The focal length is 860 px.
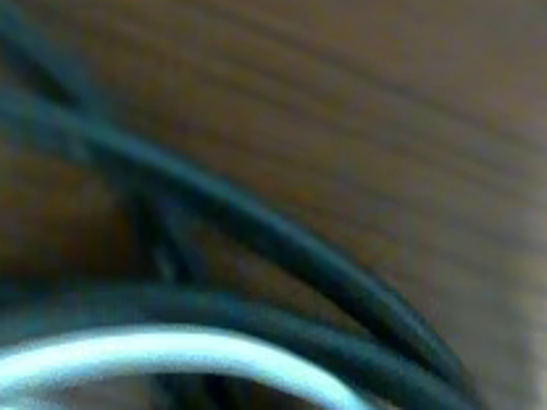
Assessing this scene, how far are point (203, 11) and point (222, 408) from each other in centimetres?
4.3

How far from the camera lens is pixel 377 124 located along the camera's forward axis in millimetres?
88

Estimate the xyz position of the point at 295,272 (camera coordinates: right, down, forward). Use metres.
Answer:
(0.002, 0.007, 0.089)

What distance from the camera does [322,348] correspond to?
91 millimetres

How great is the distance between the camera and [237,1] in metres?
0.081

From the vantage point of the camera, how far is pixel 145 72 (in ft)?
0.270

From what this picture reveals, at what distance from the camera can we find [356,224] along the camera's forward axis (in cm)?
9.1

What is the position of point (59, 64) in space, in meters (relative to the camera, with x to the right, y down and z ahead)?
(-0.020, -0.013, 0.080)

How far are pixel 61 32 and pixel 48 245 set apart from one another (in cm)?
2.2

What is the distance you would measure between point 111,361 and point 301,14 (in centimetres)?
4.0

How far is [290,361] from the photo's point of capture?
0.296ft

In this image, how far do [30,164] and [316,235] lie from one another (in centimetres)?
3.0

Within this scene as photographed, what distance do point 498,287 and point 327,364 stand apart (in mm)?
21

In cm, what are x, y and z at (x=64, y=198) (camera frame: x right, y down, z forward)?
(-2.1, -0.1, 8.5)

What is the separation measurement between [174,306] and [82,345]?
1.0cm

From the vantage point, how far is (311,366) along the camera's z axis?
0.091 metres

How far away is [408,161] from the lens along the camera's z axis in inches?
3.52

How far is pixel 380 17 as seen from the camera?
84 millimetres
